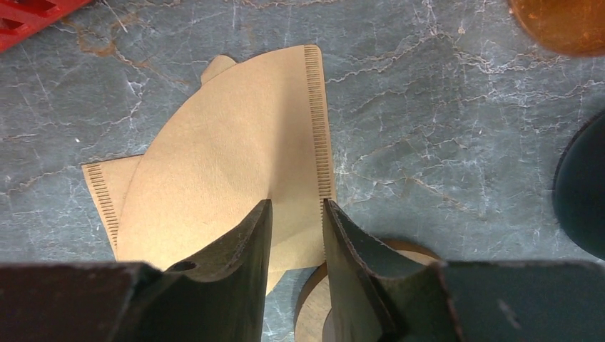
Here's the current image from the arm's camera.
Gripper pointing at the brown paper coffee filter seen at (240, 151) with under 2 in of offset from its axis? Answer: yes
